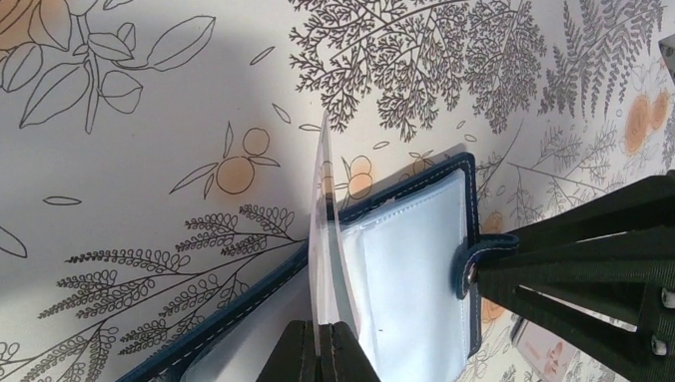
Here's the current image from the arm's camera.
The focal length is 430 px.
Estimate the camera's range to point <117, 76>. Give it in millimetres. Digits only. Answer: 94
Estimate the true distance between point <596, 348> and point <117, 76>. Give it in millimetres. Digits only. Answer: 191
So how far is point <214, 38> from point <333, 335> in millimetres? Digits only. Answer: 77
How much depth separates point <214, 38> from point <491, 130> in millimetres? Digits only. Answer: 87
